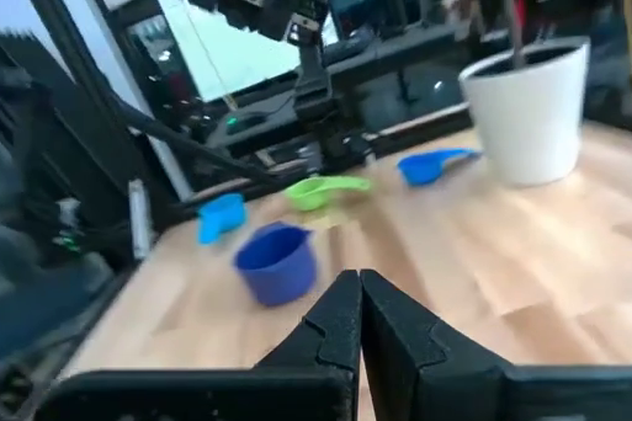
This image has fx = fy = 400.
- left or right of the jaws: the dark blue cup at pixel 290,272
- Left.
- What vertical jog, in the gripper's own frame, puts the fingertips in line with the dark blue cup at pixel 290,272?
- 134 mm down.
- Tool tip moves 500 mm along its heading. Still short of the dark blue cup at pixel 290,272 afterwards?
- No.
